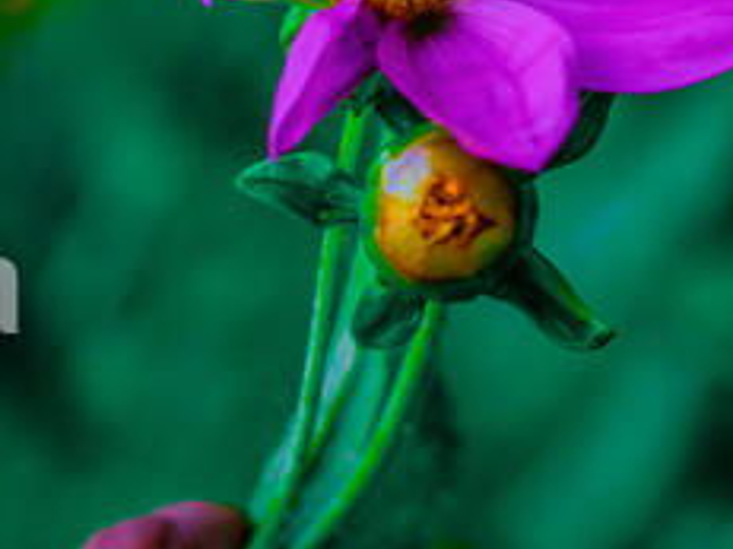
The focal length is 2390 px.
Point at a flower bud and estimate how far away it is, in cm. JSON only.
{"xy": [442, 214], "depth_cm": 26.2}
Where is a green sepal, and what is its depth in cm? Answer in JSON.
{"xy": [553, 303], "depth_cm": 27.6}
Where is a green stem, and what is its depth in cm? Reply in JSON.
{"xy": [312, 369], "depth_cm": 30.7}
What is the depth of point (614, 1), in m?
0.276
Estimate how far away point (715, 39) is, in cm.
26.5
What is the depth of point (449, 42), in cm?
27.1
